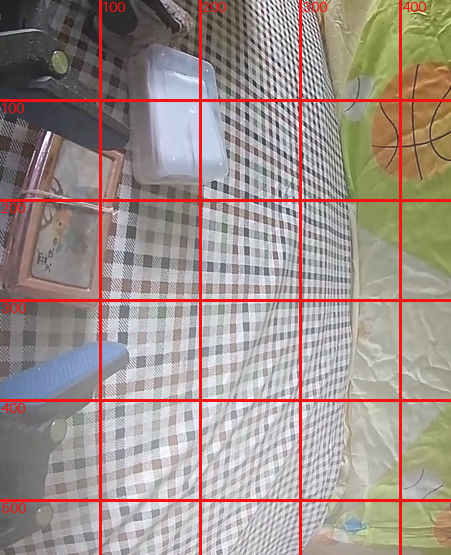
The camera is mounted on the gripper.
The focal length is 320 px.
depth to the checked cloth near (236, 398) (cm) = 22.9
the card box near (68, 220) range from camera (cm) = 11.6
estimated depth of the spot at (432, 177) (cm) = 31.4
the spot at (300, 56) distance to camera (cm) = 33.4
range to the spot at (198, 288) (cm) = 19.9
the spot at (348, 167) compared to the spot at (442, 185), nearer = spot at (442, 185)
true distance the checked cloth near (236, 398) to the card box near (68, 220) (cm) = 17.4
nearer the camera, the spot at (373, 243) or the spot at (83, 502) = spot at (83, 502)
